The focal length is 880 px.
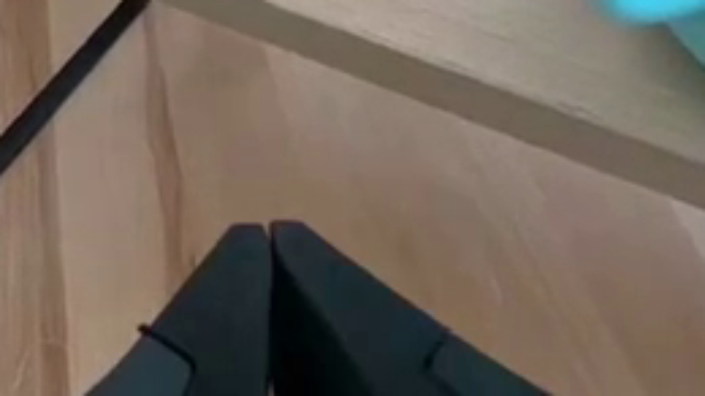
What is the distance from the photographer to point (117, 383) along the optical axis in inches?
2.53

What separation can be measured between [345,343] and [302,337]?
0.011 metres

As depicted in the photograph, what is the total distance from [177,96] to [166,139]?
0.082 feet

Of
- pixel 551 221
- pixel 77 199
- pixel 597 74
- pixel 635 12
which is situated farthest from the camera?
pixel 551 221

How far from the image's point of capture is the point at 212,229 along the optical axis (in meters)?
0.326

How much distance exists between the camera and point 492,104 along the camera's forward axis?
0.187m

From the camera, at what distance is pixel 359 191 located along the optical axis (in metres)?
0.350

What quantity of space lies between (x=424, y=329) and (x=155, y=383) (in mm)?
25

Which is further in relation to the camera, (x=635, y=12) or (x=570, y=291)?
(x=570, y=291)

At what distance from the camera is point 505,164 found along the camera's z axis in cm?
37.2

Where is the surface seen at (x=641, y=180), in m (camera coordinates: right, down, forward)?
(0.055, -0.004, 0.187)

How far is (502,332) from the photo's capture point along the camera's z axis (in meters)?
0.324

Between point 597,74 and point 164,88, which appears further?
point 164,88

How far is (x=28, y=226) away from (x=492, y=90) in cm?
19.6

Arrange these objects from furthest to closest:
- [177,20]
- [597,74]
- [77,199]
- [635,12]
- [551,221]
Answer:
[177,20] > [551,221] > [77,199] > [597,74] > [635,12]

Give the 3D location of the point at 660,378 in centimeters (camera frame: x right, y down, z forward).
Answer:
(10.0, 5.9, 32.5)

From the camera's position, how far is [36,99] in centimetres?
34.7

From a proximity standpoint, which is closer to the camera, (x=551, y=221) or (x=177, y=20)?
(x=551, y=221)

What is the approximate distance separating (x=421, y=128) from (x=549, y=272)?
0.252 feet

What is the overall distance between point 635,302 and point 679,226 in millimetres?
44

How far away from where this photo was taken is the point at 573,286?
0.341m

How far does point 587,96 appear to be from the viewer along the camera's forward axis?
18.7 cm

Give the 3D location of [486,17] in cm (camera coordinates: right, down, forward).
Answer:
(2.8, -3.9, 19.6)
